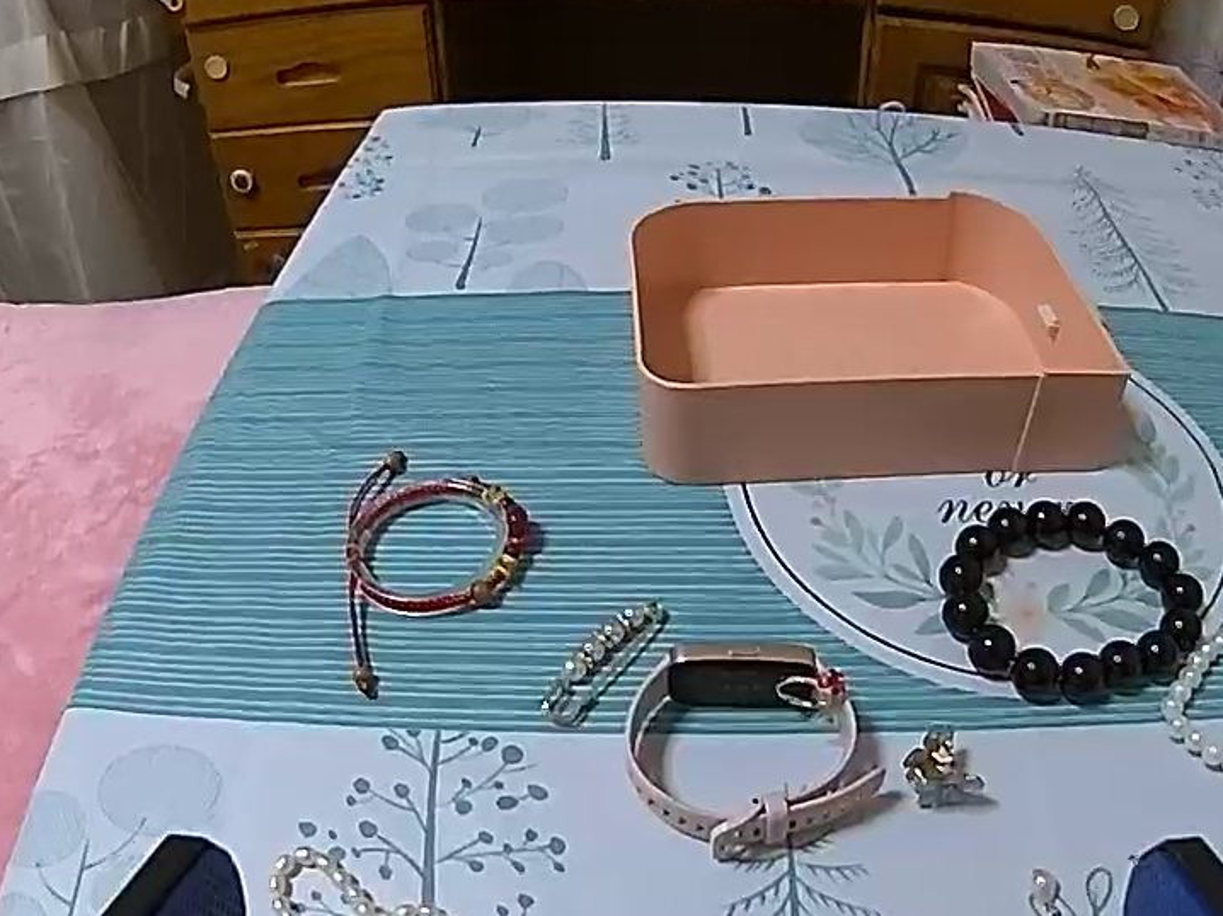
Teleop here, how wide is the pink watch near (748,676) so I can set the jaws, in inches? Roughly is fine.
3 inches

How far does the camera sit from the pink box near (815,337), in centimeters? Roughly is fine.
44 centimeters

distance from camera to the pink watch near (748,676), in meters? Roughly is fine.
0.30 meters

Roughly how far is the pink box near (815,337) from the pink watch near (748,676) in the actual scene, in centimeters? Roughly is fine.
19 centimeters

